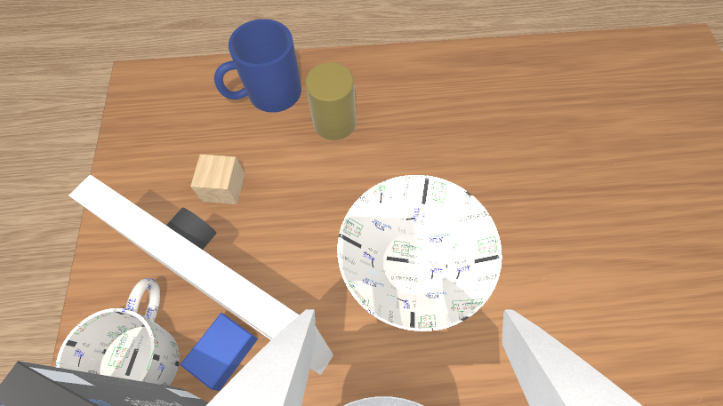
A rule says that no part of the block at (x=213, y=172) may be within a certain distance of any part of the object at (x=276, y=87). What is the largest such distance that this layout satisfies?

3.3 inches

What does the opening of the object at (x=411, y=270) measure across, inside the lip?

6.0 inches

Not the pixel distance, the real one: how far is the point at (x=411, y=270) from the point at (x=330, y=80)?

8.7 inches

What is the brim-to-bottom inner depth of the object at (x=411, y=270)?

2.0 inches

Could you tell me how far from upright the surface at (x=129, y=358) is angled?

90 degrees

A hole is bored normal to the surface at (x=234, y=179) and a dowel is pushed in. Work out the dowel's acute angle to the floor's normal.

89 degrees

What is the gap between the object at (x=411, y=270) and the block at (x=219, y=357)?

4.0 inches

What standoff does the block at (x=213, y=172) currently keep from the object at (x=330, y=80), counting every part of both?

3.9 inches

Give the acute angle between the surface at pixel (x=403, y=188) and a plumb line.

38 degrees

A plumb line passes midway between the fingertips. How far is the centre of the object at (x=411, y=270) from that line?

4.7 inches

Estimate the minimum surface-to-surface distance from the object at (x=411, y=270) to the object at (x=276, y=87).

6.8 inches

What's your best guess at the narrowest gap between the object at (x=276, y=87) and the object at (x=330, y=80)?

1.2 inches

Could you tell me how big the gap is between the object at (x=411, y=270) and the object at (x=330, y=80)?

3.9 inches

